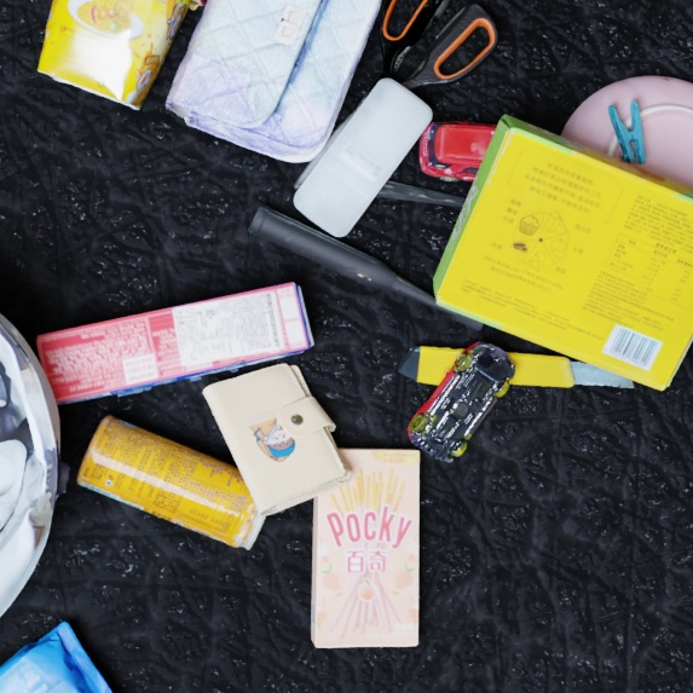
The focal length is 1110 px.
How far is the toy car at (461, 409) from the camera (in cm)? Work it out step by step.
Edges: (498, 346), (425, 453)
Physical size parallel to the image plane ≈ 10.6 cm
Apparent size = √((498 − 425)² + (453 − 346)²) = 130 px
Distance = focal length × physical size / apparent size = 1110 × 10.6 / 130 = 90.5 cm
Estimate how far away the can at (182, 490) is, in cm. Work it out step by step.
Edges: (87, 447), (264, 519)
Physical size parallel to the image plane ≈ 14.9 cm
Apparent size = √((264 − 87)² + (519 − 447)²) = 191 px
Distance = focal length × physical size / apparent size = 1110 × 14.9 / 191 = 86.6 cm
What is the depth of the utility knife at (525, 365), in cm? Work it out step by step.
Edges: (400, 374), (627, 378)
Physical size parallel to the image plane ≈ 19.2 cm
Apparent size = √((627 − 400)² + (378 − 374)²) = 227 px
Distance = focal length × physical size / apparent size = 1110 × 19.2 / 227 = 93.9 cm
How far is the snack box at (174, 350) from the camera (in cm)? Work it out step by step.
Edges: (45, 372), (307, 316)
Physical size parallel to the image plane ≈ 21.3 cm
Apparent size = √((307 − 45)² + (372 − 316)²) = 268 px
Distance = focal length × physical size / apparent size = 1110 × 21.3 / 268 = 88.2 cm
